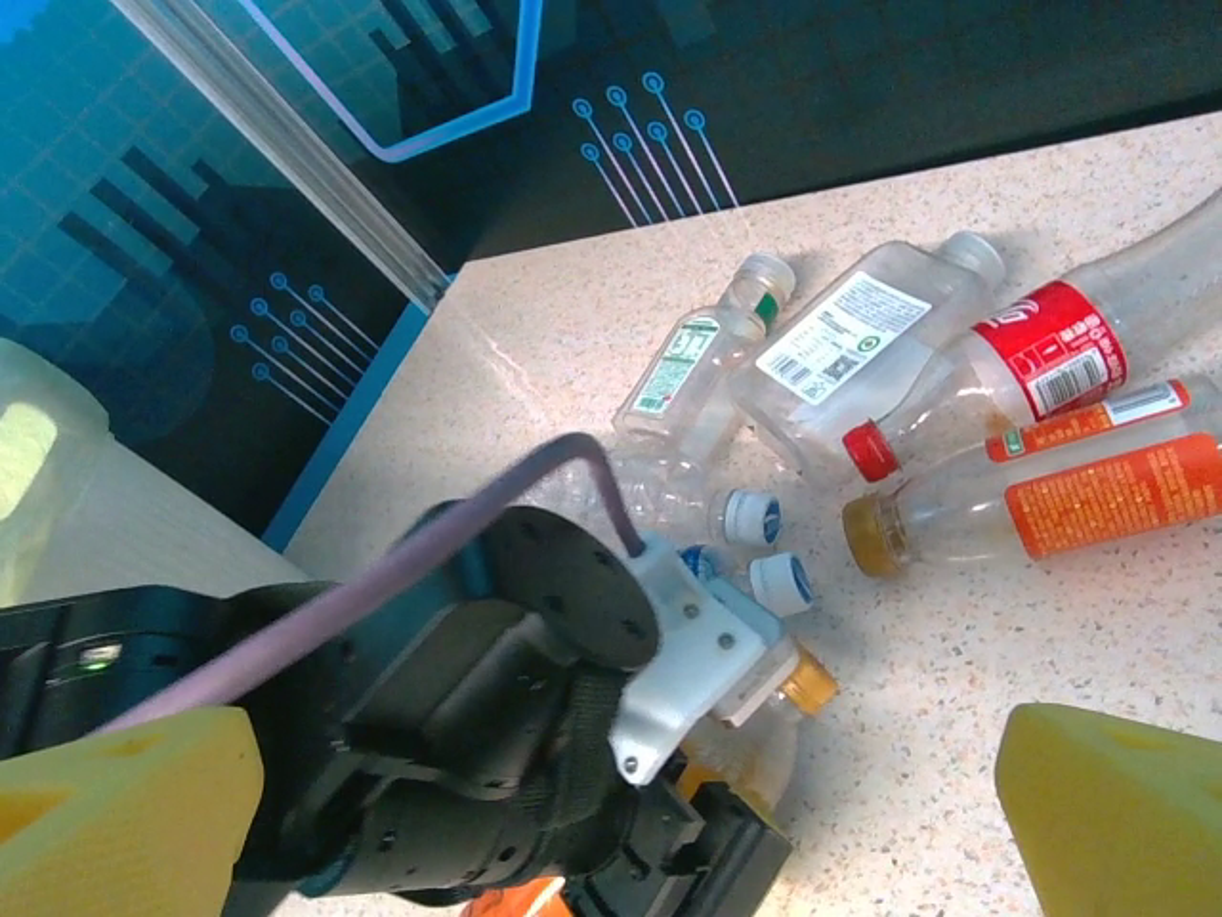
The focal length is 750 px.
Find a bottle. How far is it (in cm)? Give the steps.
Pixel: (1127, 467)
Opposite edges: (1024, 429), (1055, 553)
Apparent size = √((1055 − 1024)² + (553 − 429)²) = 128 px
Actual size ≈ 5.5 cm
Depth = focal length × actual size ÷ apparent size = 750 × 5.5 ÷ 128 = 32.2 cm
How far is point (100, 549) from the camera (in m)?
0.444
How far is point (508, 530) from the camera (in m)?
0.189
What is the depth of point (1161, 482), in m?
0.289
